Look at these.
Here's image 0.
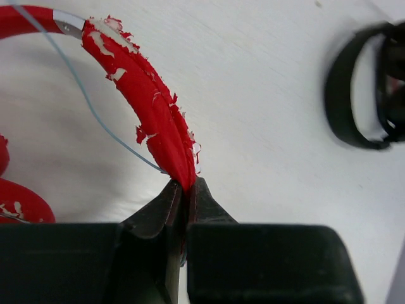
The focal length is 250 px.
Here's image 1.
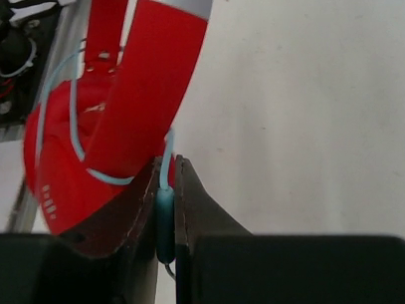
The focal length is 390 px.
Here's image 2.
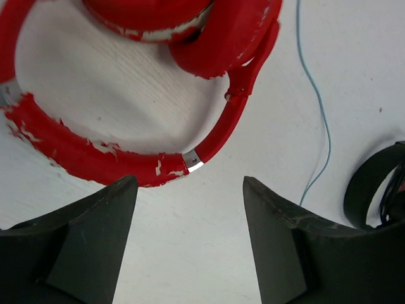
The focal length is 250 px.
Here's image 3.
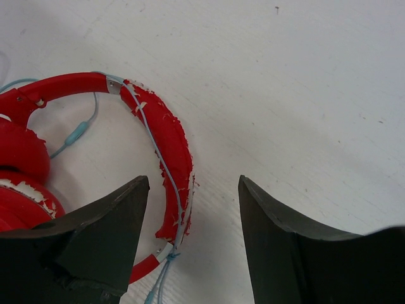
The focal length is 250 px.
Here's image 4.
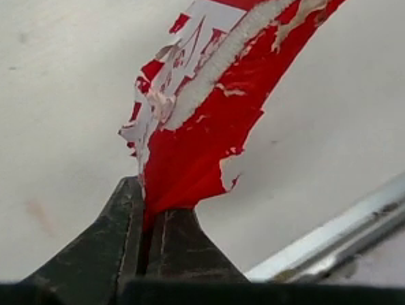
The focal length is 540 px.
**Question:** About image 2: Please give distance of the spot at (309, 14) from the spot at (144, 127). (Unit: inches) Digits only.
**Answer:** 7.6

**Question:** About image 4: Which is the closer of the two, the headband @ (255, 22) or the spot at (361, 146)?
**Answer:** headband @ (255, 22)

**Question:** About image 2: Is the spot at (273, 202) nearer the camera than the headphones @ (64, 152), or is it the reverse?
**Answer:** spot at (273, 202)

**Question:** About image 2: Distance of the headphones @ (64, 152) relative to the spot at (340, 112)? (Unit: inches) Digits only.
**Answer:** 12.0

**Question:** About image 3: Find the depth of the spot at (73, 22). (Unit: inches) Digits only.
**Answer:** 9.9

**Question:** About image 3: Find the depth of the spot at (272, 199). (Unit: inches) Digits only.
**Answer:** 4.3

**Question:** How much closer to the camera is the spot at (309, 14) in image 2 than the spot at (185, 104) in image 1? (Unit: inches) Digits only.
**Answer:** 6.9

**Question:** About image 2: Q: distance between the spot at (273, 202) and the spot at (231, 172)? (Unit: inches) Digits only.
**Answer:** 6.7

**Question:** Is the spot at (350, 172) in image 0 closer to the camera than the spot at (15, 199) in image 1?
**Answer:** yes

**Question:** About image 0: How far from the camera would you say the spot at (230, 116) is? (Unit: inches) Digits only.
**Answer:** 10.4

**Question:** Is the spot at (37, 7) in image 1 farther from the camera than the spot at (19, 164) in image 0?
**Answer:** yes

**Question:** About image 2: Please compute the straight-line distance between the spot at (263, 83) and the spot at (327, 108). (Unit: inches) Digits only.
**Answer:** 4.0

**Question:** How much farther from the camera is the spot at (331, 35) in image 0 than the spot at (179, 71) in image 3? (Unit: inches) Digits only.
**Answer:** 3.1

